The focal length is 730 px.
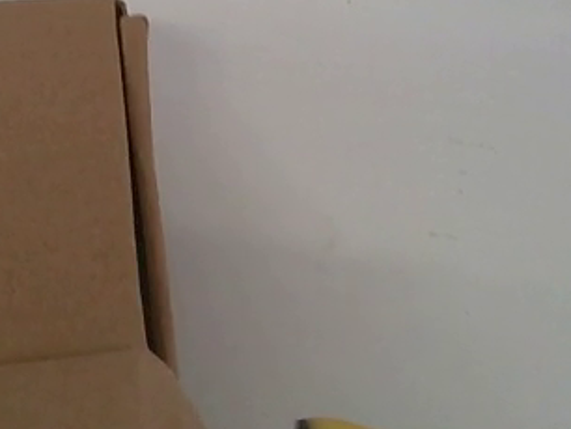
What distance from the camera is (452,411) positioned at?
0.188 metres

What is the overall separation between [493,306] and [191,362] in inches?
3.21

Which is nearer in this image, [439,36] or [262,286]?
[262,286]

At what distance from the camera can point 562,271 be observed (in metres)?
0.213

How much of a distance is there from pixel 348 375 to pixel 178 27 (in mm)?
118

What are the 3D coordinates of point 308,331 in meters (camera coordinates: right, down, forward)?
(0.005, 0.029, 0.189)

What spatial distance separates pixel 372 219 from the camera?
8.20 inches

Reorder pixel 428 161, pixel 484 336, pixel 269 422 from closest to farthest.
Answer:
pixel 269 422
pixel 484 336
pixel 428 161

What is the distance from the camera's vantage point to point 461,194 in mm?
218

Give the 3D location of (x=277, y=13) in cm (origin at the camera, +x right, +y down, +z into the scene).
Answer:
(-0.3, -6.5, 23.7)

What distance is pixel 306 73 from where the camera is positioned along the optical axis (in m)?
0.228

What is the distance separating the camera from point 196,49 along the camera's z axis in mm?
224

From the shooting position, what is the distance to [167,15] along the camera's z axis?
228 mm

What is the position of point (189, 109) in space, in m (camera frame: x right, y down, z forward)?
(-0.029, -0.031, 0.213)

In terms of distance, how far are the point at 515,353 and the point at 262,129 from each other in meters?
0.090

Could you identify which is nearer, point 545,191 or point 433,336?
point 433,336

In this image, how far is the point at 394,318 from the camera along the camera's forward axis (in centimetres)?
19.6

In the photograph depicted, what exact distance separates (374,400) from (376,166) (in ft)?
0.220

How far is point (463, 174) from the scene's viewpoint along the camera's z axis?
0.221 metres

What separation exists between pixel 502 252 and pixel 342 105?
0.062 metres

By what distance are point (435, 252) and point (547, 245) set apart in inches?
1.29

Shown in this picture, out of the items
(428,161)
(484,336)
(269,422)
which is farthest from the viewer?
(428,161)
